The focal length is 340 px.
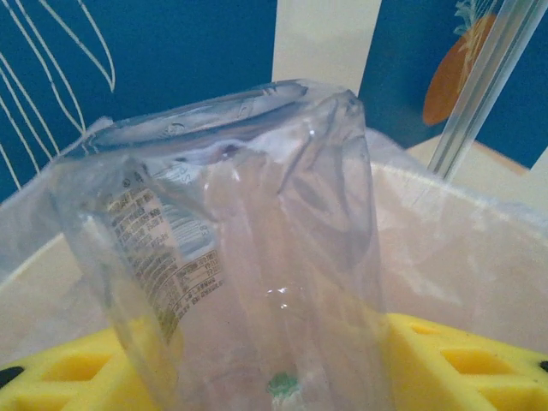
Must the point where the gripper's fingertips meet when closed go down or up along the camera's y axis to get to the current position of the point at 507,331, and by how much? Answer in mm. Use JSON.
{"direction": "down", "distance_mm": 33}

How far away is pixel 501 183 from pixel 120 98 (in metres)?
0.592

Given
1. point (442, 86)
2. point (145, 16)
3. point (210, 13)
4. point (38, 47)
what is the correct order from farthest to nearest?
1. point (442, 86)
2. point (210, 13)
3. point (145, 16)
4. point (38, 47)

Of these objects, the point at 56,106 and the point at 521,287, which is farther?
the point at 56,106

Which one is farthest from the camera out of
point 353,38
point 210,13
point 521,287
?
point 353,38

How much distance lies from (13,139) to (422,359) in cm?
25.7

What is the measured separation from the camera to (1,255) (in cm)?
12.3

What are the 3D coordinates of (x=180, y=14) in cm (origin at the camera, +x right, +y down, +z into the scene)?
(-6.4, -12.9, 22.7)

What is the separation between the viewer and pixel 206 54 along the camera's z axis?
25.5cm

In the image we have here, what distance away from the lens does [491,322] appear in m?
0.185

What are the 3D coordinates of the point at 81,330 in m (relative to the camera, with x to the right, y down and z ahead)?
(-0.093, 0.061, 0.161)

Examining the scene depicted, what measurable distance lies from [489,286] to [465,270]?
0.014 meters

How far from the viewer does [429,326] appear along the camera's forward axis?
8.0cm

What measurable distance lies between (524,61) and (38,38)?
0.586m

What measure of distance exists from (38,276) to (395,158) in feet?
0.613

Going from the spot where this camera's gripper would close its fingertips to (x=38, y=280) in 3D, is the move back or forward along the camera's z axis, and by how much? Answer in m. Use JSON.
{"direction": "forward", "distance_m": 0.038}

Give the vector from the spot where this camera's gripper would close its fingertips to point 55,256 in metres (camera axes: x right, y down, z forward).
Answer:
(-0.092, -0.014, 0.044)

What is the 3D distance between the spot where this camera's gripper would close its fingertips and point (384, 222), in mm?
133

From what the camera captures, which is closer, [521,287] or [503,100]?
[521,287]

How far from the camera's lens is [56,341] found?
0.147 m

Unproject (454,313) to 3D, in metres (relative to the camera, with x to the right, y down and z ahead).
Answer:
(0.111, 0.067, 0.207)

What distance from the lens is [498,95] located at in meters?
0.522

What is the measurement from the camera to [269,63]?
0.291 m

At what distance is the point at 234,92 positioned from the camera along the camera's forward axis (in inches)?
11.37

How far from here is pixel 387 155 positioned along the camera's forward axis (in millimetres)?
201

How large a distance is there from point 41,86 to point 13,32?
1.22 inches
